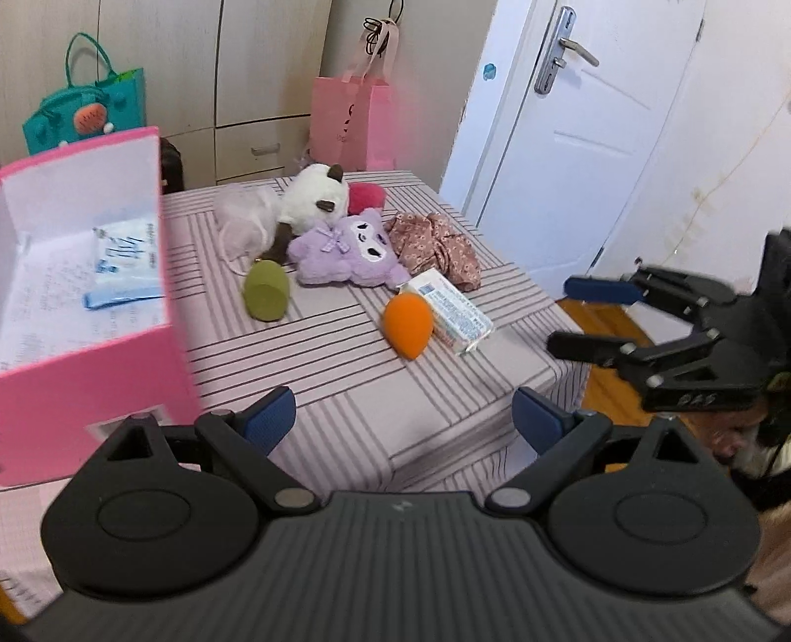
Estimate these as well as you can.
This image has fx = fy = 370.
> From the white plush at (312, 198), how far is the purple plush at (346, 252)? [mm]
69mm
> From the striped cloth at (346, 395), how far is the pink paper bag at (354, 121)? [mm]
747mm
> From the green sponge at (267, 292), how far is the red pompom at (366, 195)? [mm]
190mm
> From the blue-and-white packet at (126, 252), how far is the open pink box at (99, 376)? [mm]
212mm
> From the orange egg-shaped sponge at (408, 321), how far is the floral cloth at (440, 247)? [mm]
107mm
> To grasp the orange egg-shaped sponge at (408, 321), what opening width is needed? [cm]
4.2cm
